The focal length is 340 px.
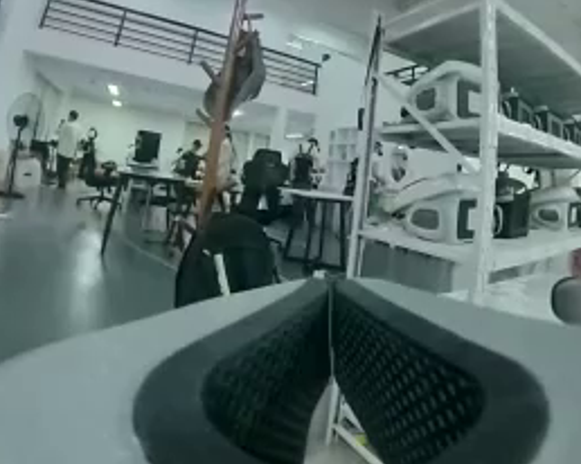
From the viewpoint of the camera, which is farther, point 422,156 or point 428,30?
point 422,156

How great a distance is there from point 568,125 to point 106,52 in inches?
255.21

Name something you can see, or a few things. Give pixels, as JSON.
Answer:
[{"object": "backpack", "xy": [221, 260]}]

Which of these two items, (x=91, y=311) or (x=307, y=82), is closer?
(x=91, y=311)

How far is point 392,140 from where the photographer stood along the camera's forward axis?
1429 mm

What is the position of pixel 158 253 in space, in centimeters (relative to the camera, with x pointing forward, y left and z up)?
(328.3, 123.8, -23.7)

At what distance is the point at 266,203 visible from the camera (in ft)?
12.240

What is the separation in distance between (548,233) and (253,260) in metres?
1.462

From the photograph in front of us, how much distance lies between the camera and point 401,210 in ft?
4.227

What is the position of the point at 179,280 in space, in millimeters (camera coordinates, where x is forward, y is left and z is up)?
(773, 243, -112)

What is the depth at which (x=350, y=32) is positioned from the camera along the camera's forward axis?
6445mm

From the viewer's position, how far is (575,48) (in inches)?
95.33

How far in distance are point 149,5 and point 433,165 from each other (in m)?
5.716

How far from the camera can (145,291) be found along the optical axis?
7.863 feet

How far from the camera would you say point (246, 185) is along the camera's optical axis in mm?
3647

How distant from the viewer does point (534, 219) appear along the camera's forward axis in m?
1.605

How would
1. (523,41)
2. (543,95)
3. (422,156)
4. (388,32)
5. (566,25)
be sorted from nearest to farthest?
(523,41), (388,32), (543,95), (566,25), (422,156)

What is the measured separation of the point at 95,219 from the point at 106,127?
242.6cm
